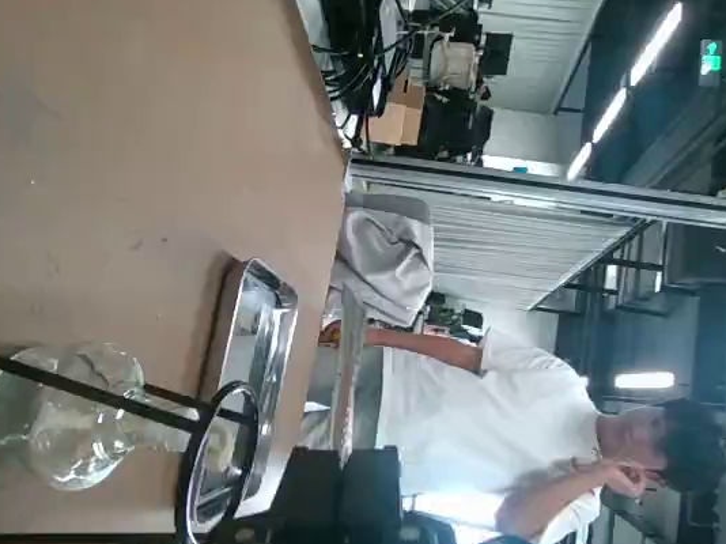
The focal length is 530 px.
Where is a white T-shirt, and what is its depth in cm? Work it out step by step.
Location: (496, 431)
Opposite edges: (379, 413), (595, 410)
Span in pixels = √((595 - 379)² + (413 - 410)²) = 216 px
Actual span ≈ 56.5 cm
Depth = focal length · actual span / span in pixels = 530 · 56.5 / 216 = 138.6 cm
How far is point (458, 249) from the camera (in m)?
5.42
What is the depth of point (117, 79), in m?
0.32
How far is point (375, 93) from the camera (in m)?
0.87
